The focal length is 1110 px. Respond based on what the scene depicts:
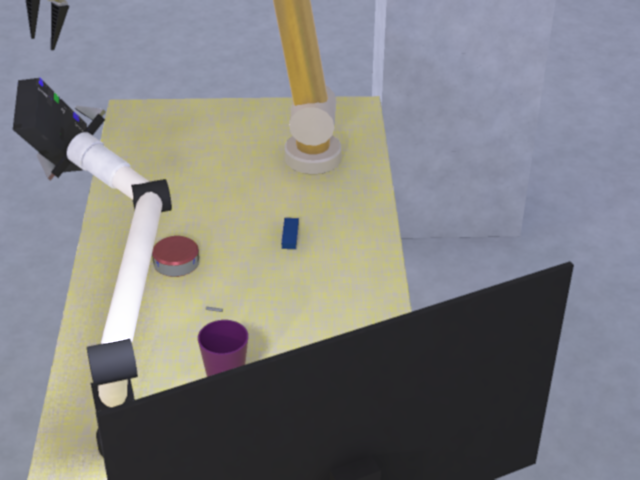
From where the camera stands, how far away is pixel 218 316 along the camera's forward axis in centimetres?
193.7

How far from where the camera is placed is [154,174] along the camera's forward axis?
227.1 cm

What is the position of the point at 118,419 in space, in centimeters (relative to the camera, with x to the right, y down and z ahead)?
(-20.2, 18.0, 111.4)

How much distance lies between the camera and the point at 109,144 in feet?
7.729

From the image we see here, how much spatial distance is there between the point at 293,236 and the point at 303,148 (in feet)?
0.827

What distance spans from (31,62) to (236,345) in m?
2.915

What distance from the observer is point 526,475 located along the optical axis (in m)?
2.785

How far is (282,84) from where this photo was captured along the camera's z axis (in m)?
4.271

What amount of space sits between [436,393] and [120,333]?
1.421 feet

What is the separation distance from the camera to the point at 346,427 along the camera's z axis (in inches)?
50.46

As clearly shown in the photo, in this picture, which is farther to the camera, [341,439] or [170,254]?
[170,254]

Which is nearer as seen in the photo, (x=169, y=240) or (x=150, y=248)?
(x=150, y=248)

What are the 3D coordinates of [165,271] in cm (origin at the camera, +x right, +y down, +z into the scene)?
(-27.9, 5.7, 200.9)

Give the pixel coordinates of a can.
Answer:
(175, 256)

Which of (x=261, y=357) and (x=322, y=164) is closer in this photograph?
(x=261, y=357)

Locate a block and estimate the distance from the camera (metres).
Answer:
(290, 233), 2.098 metres

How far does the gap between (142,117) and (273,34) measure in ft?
7.315

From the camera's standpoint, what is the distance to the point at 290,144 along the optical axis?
2297 mm

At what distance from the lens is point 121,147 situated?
7.701 ft
